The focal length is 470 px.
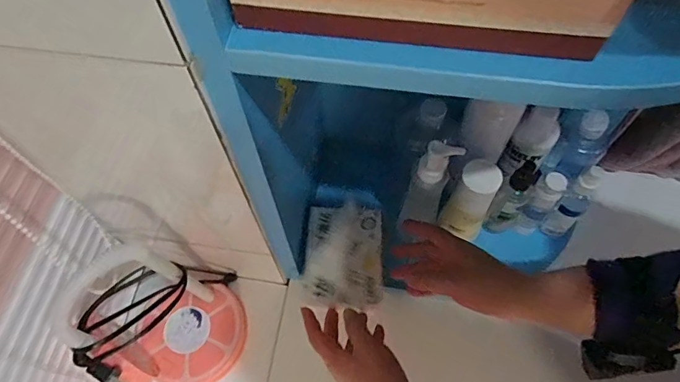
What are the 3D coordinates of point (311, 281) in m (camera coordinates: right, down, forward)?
(-0.032, 0.102, 0.531)

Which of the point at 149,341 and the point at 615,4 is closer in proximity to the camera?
the point at 615,4

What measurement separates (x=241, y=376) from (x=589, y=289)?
1.383 feet

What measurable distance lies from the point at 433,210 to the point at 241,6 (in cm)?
35.9

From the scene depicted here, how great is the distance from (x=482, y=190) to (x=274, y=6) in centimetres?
33.1

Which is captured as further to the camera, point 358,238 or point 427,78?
point 358,238

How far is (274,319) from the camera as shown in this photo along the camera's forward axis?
2.037 feet

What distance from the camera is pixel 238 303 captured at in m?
0.588

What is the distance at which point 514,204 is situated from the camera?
548mm

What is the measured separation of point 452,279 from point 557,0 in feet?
0.945

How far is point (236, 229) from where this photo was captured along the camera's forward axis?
23.29 inches

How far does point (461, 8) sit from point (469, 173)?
0.298 metres

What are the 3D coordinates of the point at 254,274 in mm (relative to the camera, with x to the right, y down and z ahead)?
(-111, 109, 611)

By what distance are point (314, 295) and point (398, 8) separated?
366 millimetres

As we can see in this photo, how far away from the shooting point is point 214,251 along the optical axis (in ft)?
1.937

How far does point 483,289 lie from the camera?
0.435 meters

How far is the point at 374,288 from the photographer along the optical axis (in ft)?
1.744

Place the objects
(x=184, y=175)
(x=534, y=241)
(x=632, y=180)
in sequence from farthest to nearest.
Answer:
(x=632, y=180) > (x=534, y=241) > (x=184, y=175)

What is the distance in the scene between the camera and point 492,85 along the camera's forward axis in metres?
0.245

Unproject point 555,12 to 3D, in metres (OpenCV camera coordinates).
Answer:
(0.099, -0.083, 0.217)

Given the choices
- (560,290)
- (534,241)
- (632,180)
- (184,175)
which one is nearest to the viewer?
(560,290)

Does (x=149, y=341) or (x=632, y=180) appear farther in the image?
(x=632, y=180)

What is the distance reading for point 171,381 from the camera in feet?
1.752
